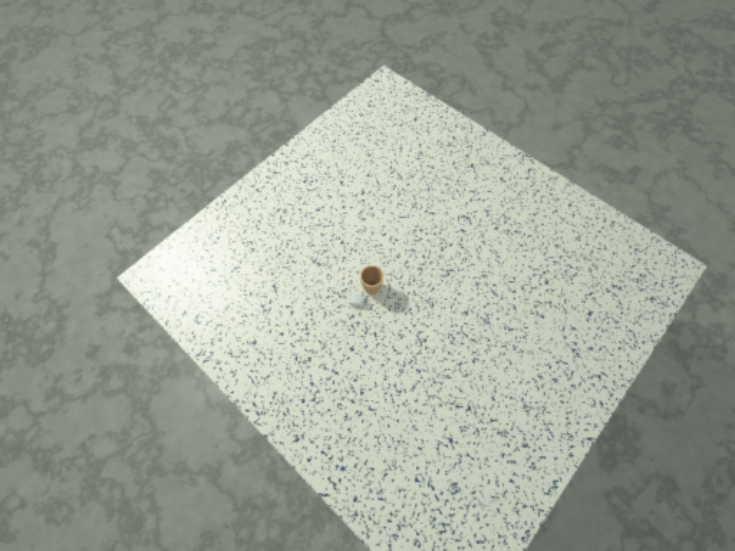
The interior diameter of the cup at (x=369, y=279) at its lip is 4.7 centimetres.
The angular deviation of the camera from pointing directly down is 24°.
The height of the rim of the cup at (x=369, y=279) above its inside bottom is 6.7 centimetres.
